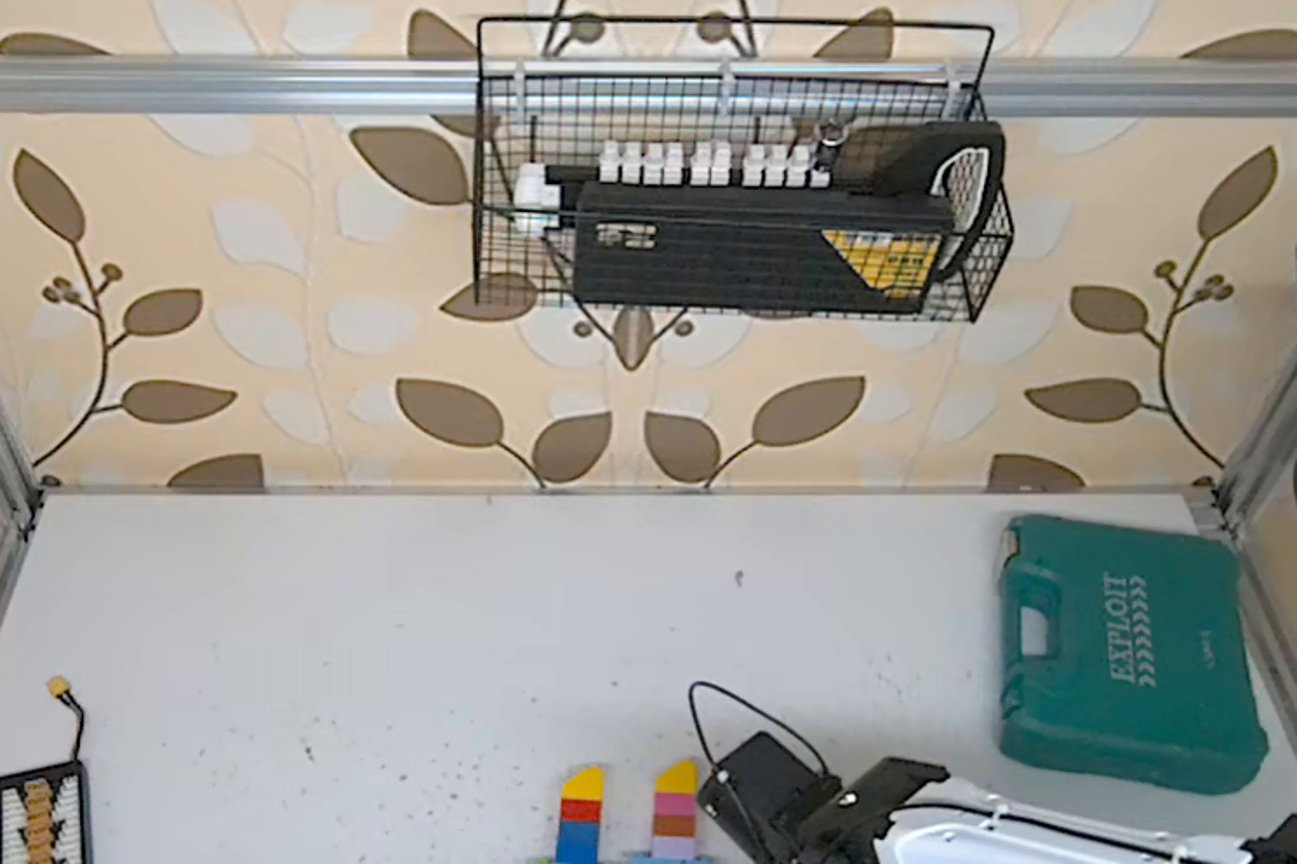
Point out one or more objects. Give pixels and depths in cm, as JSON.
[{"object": "black box in basket", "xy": [870, 233], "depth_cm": 84.4}, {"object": "black bit holder card", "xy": [42, 821], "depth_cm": 99.2}, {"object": "green tool case", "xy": [1125, 651], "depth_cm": 104.0}]
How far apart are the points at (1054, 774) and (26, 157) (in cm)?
94.3
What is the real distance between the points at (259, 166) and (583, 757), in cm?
53.1
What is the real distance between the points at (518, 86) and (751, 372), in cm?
34.9
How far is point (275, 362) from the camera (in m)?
1.141
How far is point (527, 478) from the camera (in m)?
1.255
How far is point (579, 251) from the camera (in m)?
0.857
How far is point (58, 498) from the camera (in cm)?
125.8
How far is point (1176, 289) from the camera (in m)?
1.084
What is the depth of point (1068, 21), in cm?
90.8
